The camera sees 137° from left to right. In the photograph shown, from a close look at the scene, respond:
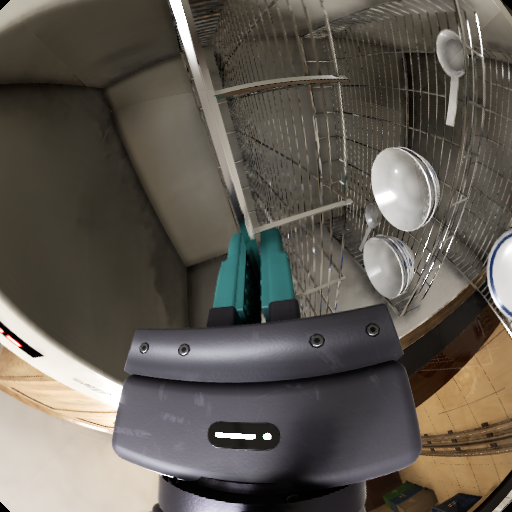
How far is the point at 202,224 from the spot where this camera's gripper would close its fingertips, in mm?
412

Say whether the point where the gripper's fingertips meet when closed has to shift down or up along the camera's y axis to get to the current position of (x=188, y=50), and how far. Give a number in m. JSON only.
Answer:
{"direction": "up", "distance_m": 0.064}

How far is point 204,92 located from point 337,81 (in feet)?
0.169

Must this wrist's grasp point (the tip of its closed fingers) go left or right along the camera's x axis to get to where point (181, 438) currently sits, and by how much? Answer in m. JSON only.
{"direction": "left", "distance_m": 0.023}

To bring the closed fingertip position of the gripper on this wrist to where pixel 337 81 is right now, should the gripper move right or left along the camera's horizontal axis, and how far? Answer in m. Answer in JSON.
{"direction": "right", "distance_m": 0.029}

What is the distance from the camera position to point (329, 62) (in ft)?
1.047

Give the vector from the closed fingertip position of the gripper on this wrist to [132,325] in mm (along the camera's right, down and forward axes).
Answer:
(-160, 90, 100)

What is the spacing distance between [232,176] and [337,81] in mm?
59

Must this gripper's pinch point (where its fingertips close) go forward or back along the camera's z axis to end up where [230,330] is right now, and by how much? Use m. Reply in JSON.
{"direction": "back", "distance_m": 0.064}

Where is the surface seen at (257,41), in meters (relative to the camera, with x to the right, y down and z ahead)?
(0.003, -0.426, 0.271)

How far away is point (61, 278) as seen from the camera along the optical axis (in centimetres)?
13.6

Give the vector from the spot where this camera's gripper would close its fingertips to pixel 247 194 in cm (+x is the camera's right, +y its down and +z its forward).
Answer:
(-2.3, -14.5, 36.2)

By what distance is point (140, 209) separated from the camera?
0.371 metres

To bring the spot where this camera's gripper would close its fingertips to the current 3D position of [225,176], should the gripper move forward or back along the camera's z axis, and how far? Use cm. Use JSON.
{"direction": "back", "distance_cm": 5.5}

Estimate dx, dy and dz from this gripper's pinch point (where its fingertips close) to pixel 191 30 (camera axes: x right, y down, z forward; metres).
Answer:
(-0.023, -0.070, -0.093)

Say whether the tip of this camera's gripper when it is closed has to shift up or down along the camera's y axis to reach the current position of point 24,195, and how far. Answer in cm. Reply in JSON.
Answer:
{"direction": "up", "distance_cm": 5.1}

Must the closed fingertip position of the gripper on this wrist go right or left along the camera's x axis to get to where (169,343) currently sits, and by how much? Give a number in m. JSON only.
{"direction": "left", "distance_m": 0.033}

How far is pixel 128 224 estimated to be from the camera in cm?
30.6

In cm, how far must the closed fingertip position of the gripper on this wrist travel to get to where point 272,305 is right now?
5.7

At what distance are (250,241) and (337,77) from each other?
0.267ft
